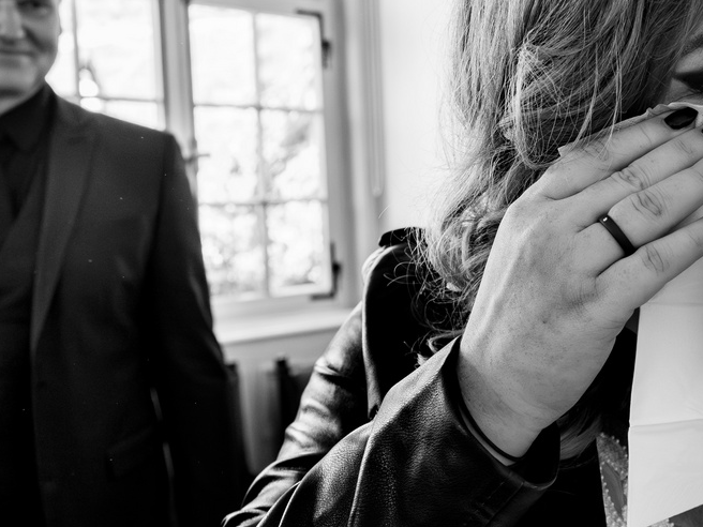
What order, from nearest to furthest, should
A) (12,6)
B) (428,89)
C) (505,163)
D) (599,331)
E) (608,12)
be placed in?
(599,331)
(608,12)
(505,163)
(12,6)
(428,89)

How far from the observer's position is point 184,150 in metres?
4.38

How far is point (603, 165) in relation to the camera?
62cm

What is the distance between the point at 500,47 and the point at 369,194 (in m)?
4.18

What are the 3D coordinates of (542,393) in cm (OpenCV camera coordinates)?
(11, 7, 60)

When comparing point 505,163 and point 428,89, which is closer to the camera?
point 505,163

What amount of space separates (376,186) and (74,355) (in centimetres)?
308

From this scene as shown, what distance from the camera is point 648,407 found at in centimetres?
68

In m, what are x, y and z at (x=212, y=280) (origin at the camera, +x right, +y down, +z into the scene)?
(-0.54, 0.07, 4.49)

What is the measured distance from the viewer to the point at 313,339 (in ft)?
14.5

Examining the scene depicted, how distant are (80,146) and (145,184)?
132mm

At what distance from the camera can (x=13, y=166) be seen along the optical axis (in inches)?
83.7

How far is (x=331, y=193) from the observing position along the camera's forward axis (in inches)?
195

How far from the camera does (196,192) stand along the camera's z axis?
171 inches

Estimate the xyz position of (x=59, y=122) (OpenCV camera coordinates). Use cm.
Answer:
(-54, -26, 216)

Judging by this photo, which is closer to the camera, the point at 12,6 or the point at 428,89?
the point at 12,6

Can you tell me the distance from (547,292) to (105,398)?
60.5 inches

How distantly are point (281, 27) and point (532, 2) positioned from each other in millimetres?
4082

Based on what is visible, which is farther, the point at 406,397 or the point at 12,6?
the point at 12,6

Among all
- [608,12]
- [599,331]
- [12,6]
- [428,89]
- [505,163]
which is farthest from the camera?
[428,89]

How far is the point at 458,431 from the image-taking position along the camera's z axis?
62 cm

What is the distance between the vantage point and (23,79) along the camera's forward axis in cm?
210

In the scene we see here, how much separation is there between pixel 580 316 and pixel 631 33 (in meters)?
0.22
